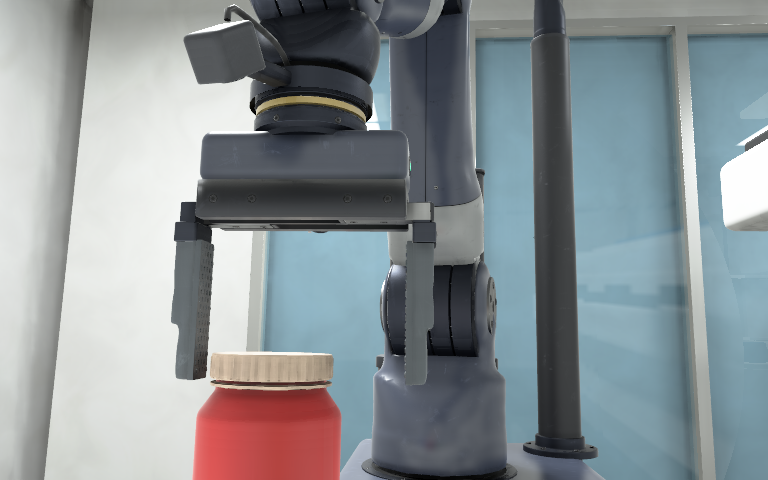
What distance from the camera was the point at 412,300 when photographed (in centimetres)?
31.7

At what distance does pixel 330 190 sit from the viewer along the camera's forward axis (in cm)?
31.6

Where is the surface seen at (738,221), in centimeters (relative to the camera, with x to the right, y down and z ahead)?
(67.1, -3.5, 115.1)

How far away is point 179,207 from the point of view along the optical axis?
3353 millimetres

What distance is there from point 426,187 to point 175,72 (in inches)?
127.75

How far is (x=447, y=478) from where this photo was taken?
58.4 cm

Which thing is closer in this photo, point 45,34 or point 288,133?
point 288,133

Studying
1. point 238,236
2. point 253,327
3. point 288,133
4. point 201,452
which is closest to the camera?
point 201,452

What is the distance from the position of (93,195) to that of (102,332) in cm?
76.6

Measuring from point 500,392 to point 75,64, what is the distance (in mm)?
3899

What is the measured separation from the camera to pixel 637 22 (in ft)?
10.53

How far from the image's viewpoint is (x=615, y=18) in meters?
3.22

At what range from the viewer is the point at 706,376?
2.90m

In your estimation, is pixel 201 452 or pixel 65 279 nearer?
pixel 201 452

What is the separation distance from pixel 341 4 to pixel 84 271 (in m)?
3.42

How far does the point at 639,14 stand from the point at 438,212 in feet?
10.74

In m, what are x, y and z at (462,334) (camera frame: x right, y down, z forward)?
(0.079, 0.096, 0.615)

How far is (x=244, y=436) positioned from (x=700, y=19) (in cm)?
360.0

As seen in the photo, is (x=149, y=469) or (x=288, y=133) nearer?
(x=288, y=133)

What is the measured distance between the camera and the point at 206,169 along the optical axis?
32.2 cm

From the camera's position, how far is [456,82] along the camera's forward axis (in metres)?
0.63

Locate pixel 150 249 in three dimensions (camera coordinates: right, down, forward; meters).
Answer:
(-1.278, 0.052, 3.326)

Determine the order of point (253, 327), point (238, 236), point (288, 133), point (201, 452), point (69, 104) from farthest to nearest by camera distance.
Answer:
point (69, 104)
point (238, 236)
point (253, 327)
point (288, 133)
point (201, 452)
